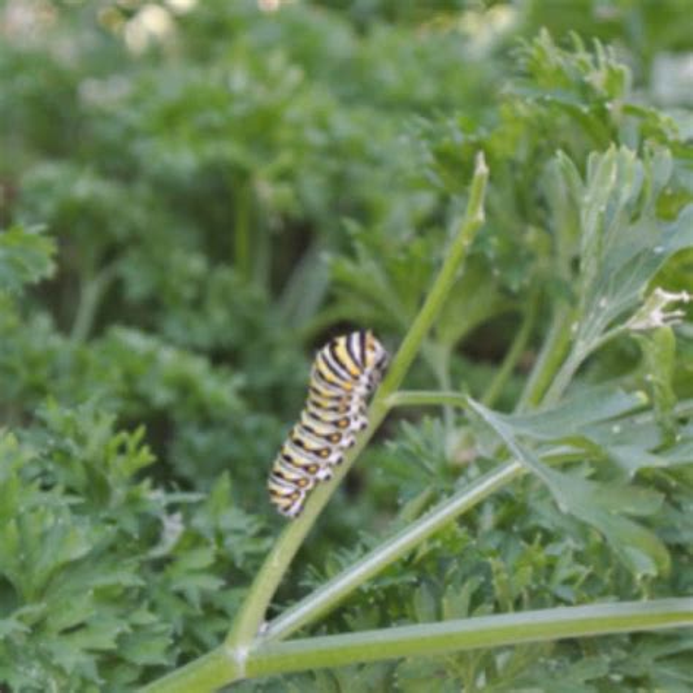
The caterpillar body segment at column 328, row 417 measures 0.8 centimeters across.
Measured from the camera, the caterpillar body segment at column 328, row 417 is 30.7 centimeters away.
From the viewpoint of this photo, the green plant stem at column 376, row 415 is 30.2 centimeters away.
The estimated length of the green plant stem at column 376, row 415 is 7.5 centimeters.
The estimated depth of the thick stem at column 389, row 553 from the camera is 29.3 centimeters.
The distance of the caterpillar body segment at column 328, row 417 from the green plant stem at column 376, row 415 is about 0.9 centimeters.
